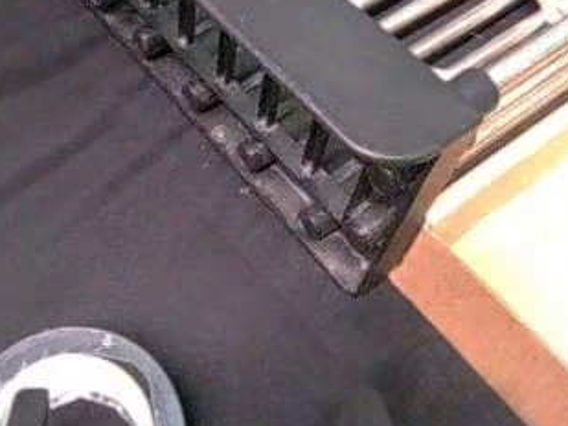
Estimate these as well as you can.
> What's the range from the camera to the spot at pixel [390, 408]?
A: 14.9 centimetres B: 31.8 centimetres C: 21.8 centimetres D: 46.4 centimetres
C
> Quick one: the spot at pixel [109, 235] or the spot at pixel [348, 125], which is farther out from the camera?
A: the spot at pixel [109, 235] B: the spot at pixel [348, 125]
A
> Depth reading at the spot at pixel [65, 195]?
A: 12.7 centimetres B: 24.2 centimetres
B
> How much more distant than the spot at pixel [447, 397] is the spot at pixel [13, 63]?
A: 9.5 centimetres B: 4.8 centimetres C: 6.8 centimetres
B
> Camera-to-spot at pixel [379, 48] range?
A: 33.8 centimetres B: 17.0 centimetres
B
